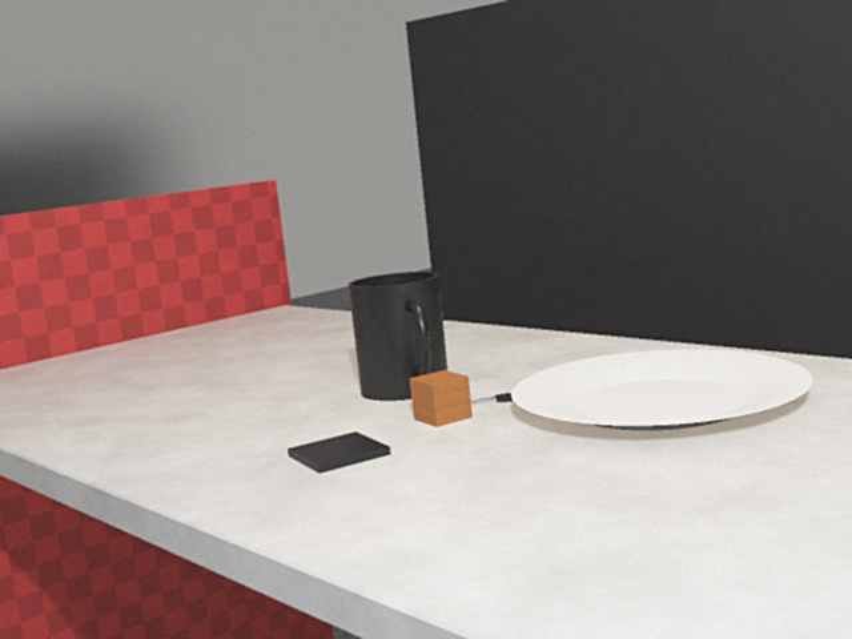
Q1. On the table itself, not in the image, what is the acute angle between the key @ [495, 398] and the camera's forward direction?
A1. About 84 deg

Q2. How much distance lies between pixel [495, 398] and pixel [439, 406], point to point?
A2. About 7.7 cm

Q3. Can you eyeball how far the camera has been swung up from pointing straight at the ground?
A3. About 80 deg

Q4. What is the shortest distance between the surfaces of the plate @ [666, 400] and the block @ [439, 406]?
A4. About 3.4 cm

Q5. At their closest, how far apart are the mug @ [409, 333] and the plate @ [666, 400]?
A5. About 8.0 cm

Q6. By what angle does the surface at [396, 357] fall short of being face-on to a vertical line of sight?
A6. About 90 deg

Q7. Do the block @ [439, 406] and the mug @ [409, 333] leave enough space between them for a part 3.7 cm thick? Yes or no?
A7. No

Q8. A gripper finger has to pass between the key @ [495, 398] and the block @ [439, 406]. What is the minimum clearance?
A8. About 2.4 cm

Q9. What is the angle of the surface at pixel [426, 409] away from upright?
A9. About 0 deg

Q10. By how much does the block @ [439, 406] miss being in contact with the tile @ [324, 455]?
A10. About 6.1 cm

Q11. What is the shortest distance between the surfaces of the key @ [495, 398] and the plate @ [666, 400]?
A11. About 1.7 cm

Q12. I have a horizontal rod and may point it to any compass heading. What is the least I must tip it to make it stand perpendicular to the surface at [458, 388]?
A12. About 0 deg

